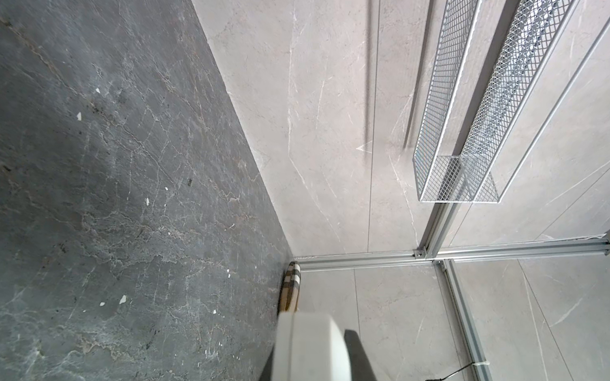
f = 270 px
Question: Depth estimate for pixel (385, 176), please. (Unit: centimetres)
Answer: 58.8 centimetres

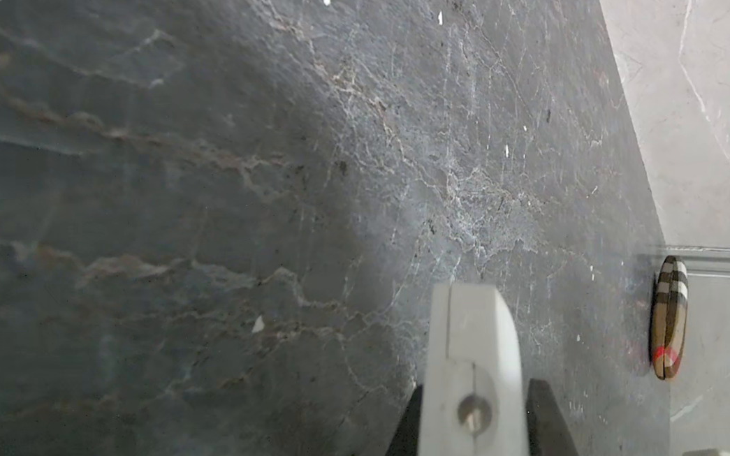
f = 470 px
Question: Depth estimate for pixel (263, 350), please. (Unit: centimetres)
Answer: 12.1 centimetres

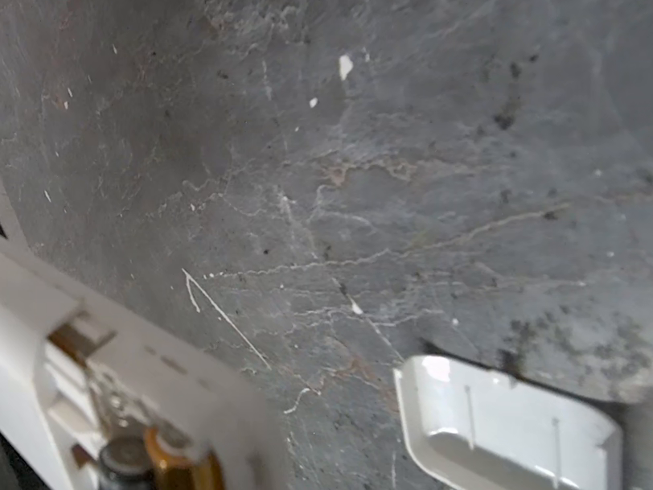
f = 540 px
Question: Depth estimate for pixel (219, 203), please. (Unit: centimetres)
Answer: 23.8 centimetres

